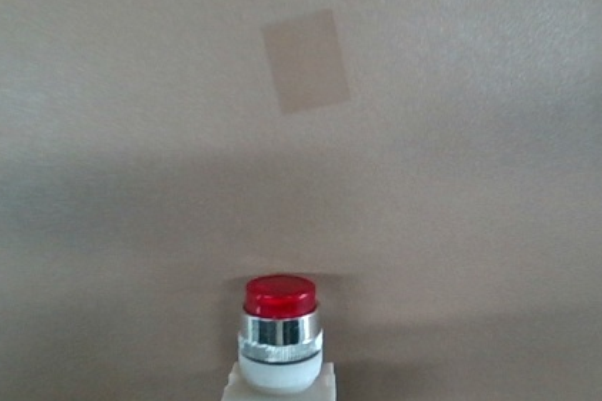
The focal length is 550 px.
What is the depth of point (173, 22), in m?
0.174
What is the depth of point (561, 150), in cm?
18.0
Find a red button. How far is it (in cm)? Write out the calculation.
Location: (277, 297)
Opposite edges: (246, 296), (315, 296)
Apparent size = 315 - 246 = 69 px
Actual size ≈ 2.2 cm
Distance from the camera = focal length * actual size / apparent size = 550 * 2.2 / 69 = 17.5 cm
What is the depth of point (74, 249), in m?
0.189
